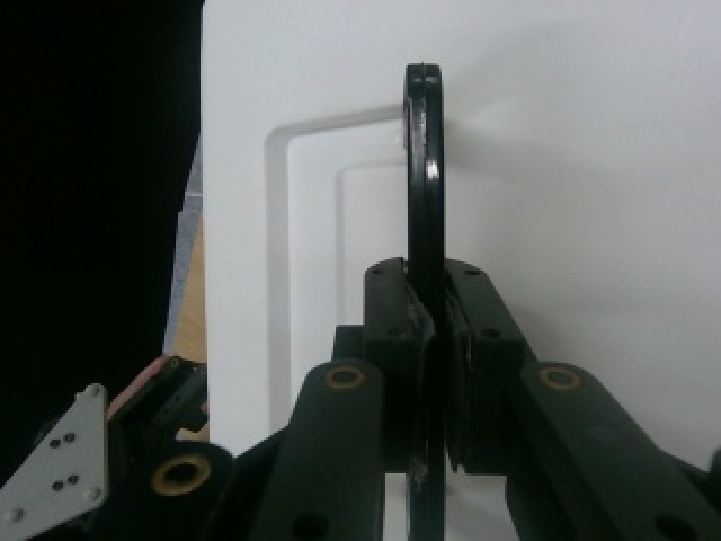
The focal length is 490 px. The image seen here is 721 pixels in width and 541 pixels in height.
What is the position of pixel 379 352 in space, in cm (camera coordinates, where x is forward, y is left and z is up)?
(7.9, -0.3, -1.3)

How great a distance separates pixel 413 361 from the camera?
0.080m

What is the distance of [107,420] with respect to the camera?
274mm

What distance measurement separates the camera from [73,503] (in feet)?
0.772

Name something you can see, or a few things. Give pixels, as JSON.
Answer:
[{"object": "lid", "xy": [627, 226]}]

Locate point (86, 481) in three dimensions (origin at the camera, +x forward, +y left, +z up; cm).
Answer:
(24.3, 13.3, -10.3)

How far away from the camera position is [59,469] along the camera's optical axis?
0.807ft

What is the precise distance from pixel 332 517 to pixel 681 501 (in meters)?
0.036

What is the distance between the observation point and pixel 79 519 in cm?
23.3

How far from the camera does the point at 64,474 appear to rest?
245mm

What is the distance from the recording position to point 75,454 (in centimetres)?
25.2

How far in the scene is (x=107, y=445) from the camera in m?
0.263
